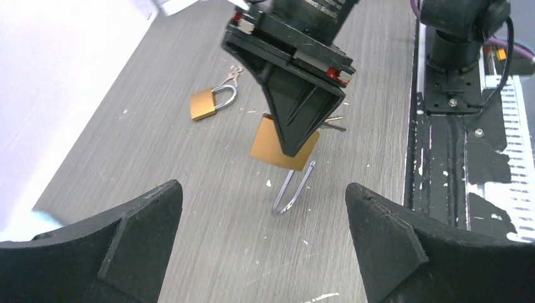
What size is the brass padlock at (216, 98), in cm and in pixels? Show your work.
Actual span ~ 9.9 cm
Endpoints: (190, 109), (237, 91)
Span in pixels = sqrt((237 - 190)**2 + (109 - 91)**2) = 50 px
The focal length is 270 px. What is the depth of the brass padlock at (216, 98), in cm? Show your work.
Depth = focal length * actual span / span in pixels = 270 * 9.9 / 50 = 53.5 cm
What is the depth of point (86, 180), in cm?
55.9
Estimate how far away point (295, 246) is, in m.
0.367
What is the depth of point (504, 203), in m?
0.315
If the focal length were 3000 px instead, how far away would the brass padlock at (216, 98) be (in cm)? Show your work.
Depth = focal length * actual span / span in pixels = 3000 * 9.9 / 50 = 594.0 cm
